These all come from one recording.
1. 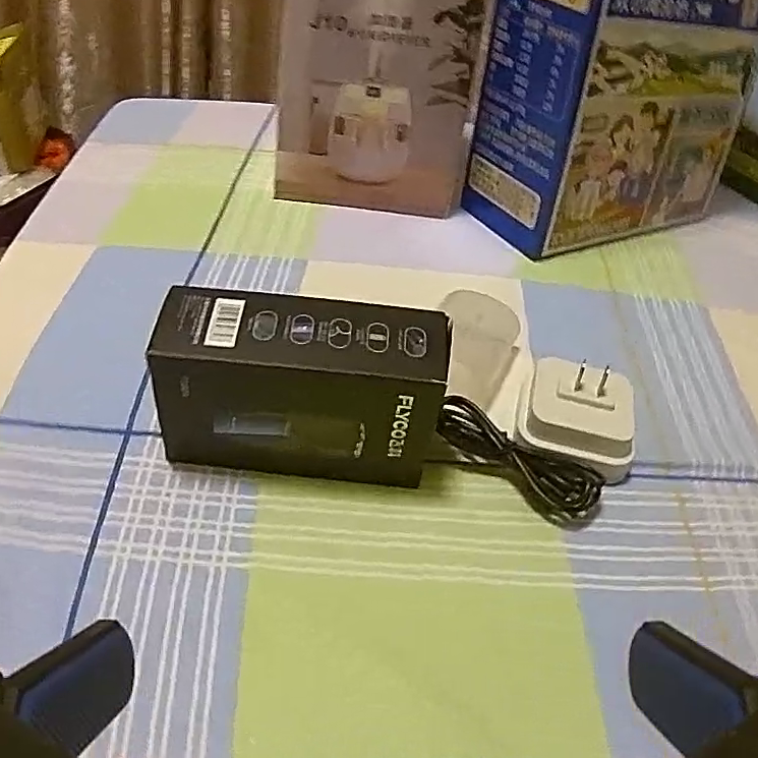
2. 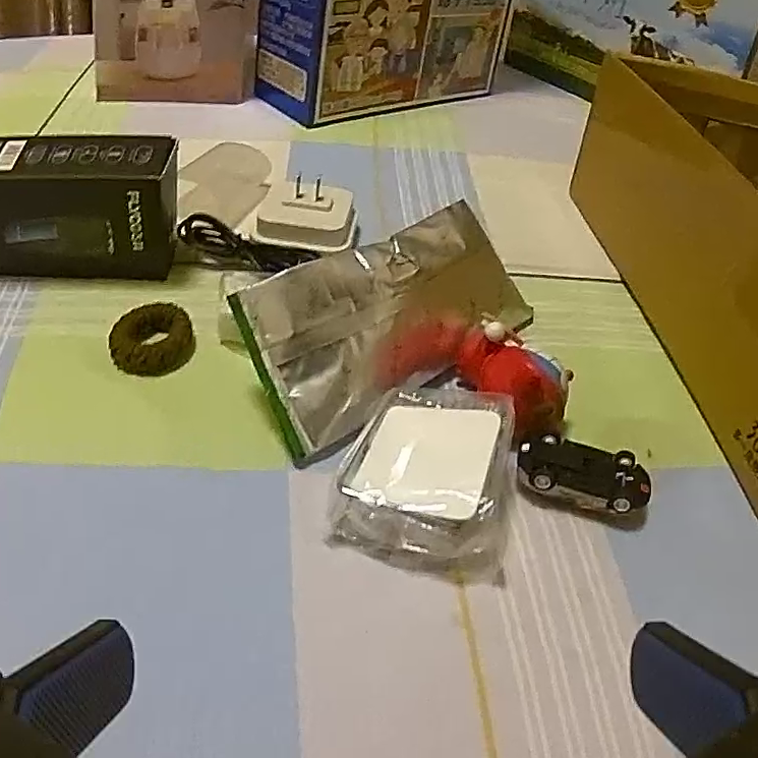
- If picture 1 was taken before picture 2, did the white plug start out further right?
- Yes
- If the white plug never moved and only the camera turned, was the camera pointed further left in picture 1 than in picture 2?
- Yes
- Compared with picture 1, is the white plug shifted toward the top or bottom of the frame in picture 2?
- Top
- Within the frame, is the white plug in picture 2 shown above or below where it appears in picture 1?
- Above
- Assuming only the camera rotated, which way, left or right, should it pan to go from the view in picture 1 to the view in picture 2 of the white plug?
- Right
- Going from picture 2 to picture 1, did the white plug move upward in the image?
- No
